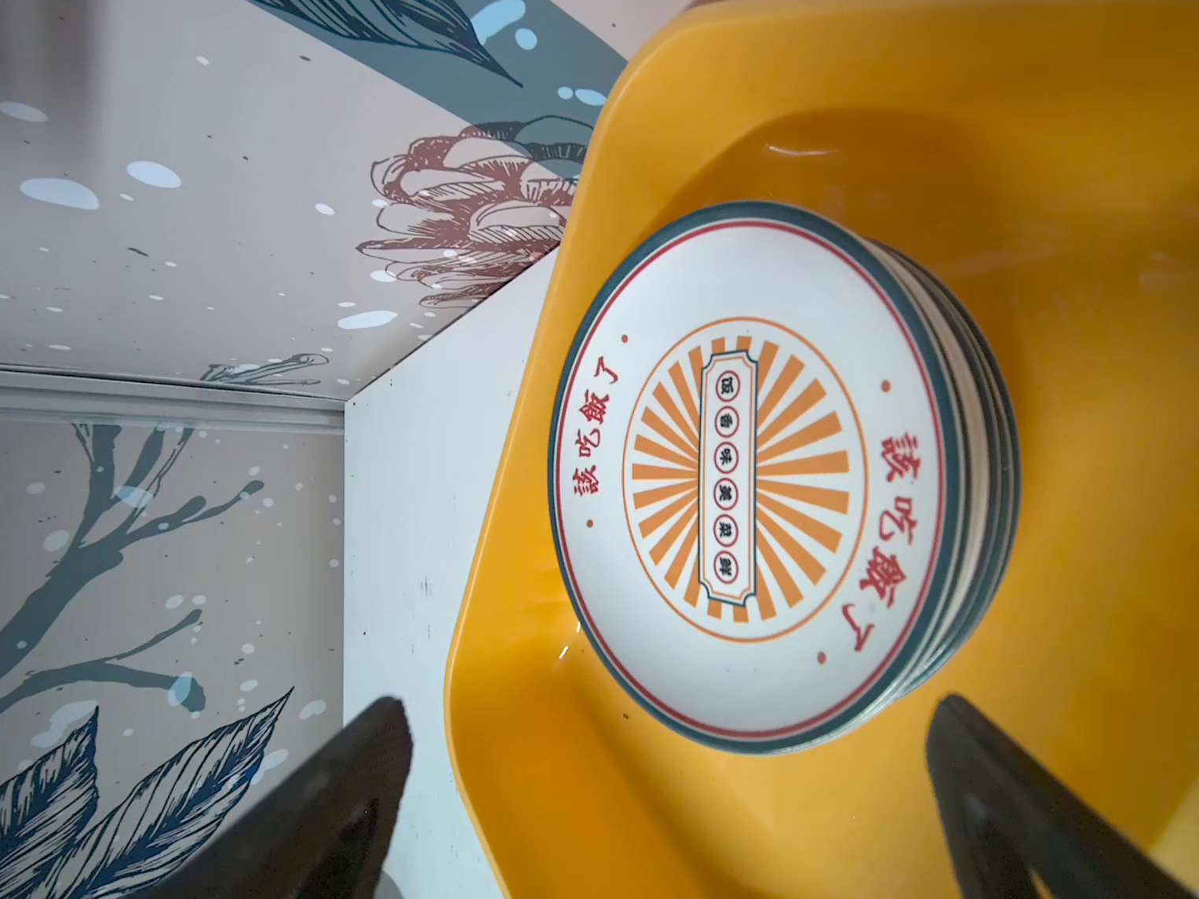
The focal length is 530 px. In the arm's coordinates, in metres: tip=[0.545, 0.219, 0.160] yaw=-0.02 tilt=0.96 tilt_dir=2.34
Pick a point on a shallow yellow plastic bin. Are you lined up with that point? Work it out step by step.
Shallow yellow plastic bin: pixel (1135, 145)
Spot straight below the gripper: (871, 638)
Gap right in the image: about 0.069 m
Gap up in the image: about 0.126 m
Image right, in the arm's axes = (cos(yaw), sin(yaw)) = (cos(-0.02), sin(-0.02)) = (1.000, -0.020)
Image up, in the arm's axes = (-sin(yaw), cos(yaw)) = (0.020, 1.000)
Move = gap right * image right + gap up * image up = 0.069 * (1.000, -0.020) + 0.126 * (0.020, 1.000) = (0.072, 0.125) m
New position = tip + move = (0.545, 0.219) + (0.072, 0.125) = (0.617, 0.344) m
Length of the move = sqrt(0.072^2 + 0.125^2) = 0.144 m
Lined up (within 0.02 m)? 0.144 >= 0.02, so no
